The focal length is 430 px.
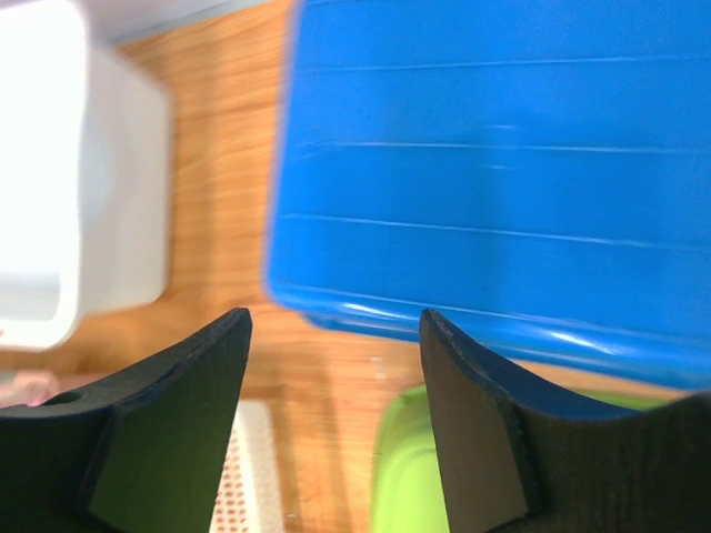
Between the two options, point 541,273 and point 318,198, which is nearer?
point 541,273

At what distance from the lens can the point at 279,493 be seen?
0.46 metres

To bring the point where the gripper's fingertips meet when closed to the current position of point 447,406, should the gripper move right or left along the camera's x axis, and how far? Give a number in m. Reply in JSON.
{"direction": "right", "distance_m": 0.030}

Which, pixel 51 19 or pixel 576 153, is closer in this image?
pixel 576 153

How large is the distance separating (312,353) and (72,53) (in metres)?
0.36

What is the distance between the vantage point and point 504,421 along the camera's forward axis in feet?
0.23

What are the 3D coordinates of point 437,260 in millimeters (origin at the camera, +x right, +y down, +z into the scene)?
(54, -2, 278)

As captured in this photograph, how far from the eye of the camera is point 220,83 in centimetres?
50.3

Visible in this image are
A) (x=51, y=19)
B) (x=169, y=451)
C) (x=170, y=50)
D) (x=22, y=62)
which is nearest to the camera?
(x=169, y=451)

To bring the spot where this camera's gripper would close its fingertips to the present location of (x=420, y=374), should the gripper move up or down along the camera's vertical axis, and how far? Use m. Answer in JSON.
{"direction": "down", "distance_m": 0.087}

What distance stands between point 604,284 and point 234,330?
218 millimetres

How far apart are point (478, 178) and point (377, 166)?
67mm

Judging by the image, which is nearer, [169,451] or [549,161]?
[169,451]

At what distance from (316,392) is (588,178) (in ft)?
1.06

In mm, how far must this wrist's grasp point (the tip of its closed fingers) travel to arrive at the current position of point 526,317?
159

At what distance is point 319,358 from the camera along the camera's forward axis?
0.45 meters

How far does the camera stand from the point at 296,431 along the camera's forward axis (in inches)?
17.93

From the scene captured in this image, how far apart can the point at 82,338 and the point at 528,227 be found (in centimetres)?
56.4

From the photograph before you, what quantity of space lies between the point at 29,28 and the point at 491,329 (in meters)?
0.50

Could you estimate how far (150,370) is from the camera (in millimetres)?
91

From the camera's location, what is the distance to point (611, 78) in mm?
252

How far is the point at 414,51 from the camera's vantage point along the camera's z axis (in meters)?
0.29

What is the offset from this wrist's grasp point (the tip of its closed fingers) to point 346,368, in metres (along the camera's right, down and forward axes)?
(0.000, 0.087, 0.291)

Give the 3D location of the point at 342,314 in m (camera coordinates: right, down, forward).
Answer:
(-0.007, 0.035, 0.298)

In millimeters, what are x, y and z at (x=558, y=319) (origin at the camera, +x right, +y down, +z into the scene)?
(122, 33, 255)

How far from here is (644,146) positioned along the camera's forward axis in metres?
0.25

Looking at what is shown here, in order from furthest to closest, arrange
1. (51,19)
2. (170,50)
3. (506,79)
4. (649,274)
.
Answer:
(170,50) → (51,19) → (506,79) → (649,274)
